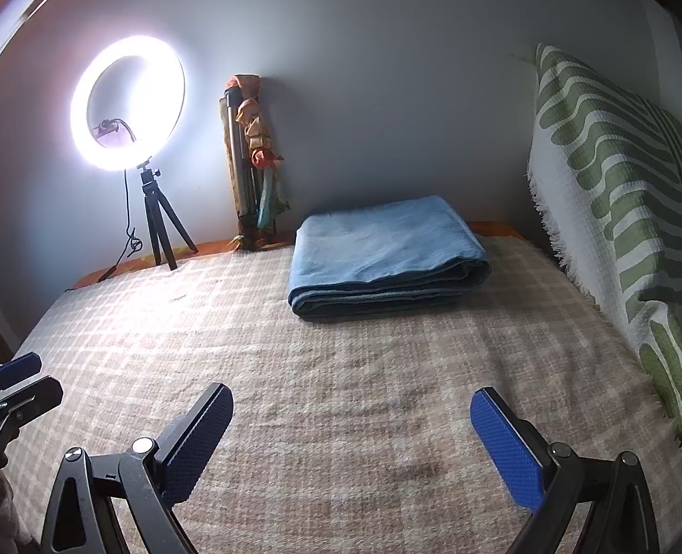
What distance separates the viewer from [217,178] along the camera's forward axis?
1.630ft

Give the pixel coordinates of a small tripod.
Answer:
[160,229]

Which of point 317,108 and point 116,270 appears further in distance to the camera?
point 116,270

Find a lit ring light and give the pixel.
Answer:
[127,104]

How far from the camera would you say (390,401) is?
0.737 ft

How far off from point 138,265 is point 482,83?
2.595ft

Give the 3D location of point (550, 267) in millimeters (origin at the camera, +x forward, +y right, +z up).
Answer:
(383, 342, 23)

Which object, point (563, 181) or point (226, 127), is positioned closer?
point (563, 181)

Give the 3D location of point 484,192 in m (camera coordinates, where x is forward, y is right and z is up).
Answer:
(0.508, 0.282, 0.174)

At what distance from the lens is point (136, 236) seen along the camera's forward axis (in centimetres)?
51.0

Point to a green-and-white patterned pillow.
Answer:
(627, 187)

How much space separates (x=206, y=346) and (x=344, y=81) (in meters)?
0.456

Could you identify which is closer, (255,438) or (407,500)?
(407,500)

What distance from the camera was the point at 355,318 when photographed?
321 millimetres

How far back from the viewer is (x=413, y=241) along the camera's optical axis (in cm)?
37.1

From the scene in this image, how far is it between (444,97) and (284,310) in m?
0.446

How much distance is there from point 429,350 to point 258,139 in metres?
0.391

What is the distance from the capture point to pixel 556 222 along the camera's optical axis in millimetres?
372

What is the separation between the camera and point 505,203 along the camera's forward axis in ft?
1.692

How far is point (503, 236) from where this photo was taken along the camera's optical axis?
1.538 feet
